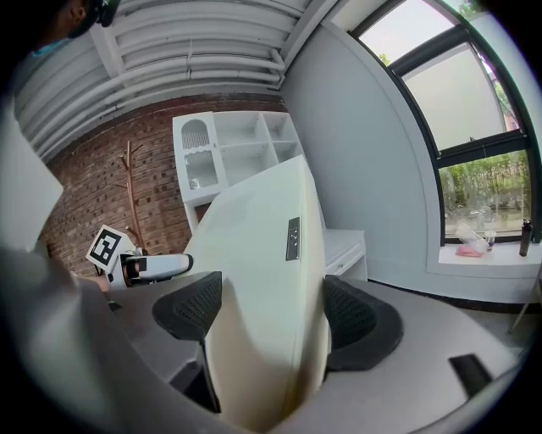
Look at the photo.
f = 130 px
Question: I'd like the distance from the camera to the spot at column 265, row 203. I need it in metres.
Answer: 0.130m

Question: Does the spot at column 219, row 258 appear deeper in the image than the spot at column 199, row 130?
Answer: no

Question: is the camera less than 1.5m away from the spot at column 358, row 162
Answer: yes

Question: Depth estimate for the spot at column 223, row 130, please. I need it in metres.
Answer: 1.020m

